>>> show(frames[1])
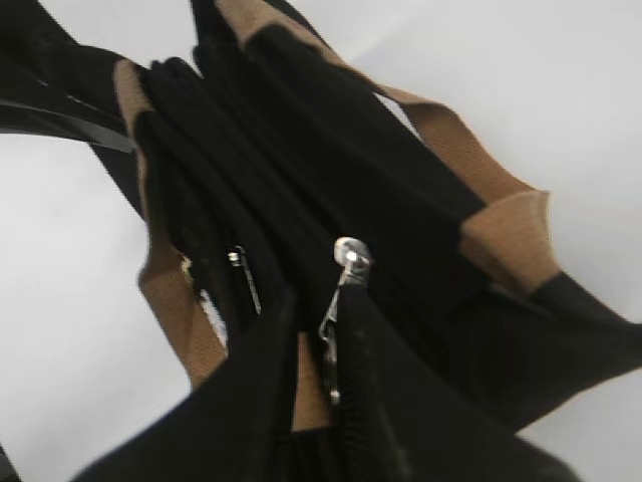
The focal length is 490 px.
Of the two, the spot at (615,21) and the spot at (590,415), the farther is the spot at (615,21).
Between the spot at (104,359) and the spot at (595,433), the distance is 309mm.
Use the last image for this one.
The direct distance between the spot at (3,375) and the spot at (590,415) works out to 384mm.
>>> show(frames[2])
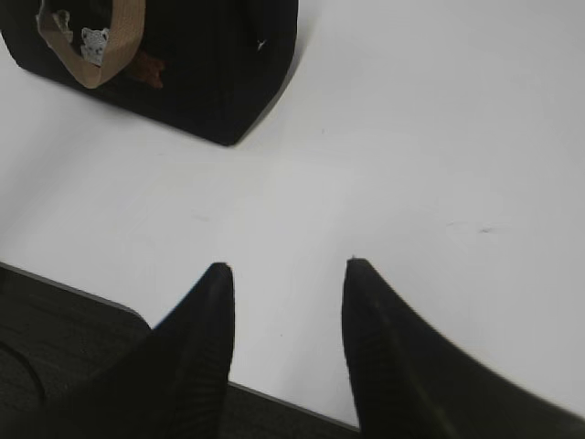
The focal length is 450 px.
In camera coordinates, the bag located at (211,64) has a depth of 355mm.
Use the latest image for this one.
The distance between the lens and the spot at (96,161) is 401mm.
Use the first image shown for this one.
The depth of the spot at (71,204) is 378mm.
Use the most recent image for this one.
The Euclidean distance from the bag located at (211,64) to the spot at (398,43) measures 232mm.
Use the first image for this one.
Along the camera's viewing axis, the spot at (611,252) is 297mm out.
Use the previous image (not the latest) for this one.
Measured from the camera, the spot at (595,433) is 273mm away.
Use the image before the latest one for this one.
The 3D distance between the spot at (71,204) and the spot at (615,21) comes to 410mm.
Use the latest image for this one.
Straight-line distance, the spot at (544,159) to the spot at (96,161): 404mm.
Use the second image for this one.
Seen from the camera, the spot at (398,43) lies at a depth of 489mm.
